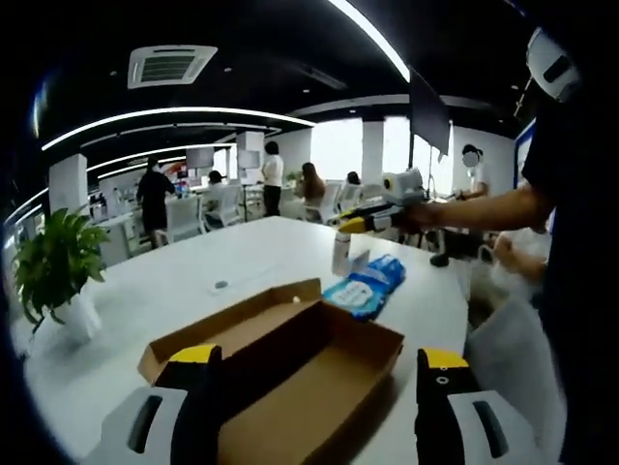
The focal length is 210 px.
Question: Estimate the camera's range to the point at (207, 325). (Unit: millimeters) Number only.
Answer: 331

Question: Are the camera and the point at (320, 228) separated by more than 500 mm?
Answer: yes

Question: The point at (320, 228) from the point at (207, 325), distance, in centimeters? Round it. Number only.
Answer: 82

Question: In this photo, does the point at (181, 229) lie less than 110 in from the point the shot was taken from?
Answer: yes

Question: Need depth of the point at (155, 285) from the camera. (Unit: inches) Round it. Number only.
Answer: 19

